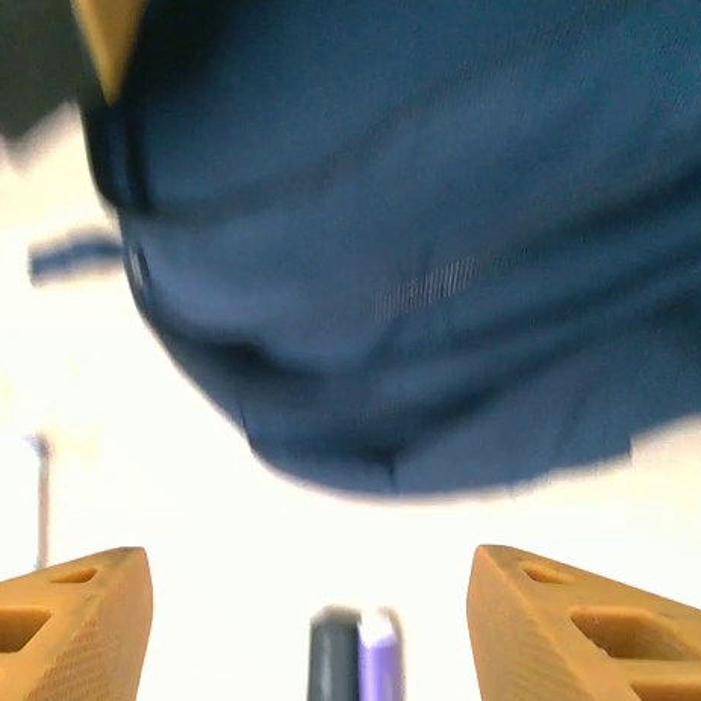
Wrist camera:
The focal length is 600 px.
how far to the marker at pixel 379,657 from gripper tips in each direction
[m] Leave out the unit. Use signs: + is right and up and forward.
(0.027, -0.140, 0.089)
